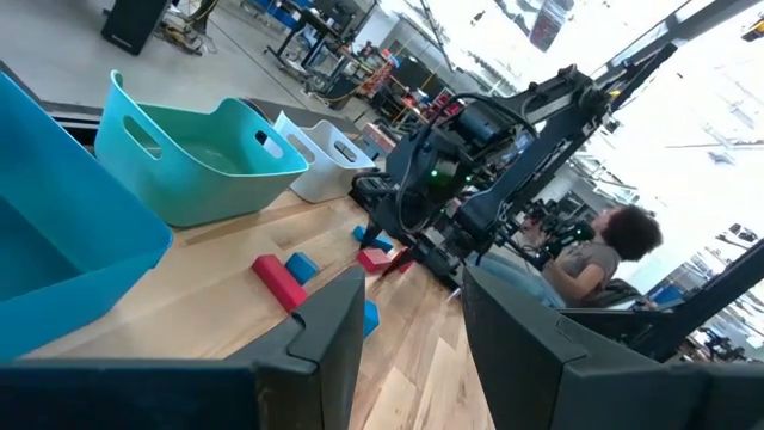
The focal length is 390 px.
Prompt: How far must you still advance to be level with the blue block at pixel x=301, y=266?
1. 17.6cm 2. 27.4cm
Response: 2

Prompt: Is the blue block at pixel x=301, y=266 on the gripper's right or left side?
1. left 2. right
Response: 1

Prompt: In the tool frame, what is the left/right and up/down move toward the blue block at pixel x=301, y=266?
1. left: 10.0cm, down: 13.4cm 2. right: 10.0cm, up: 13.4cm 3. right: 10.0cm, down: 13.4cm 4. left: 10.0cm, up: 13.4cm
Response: 1

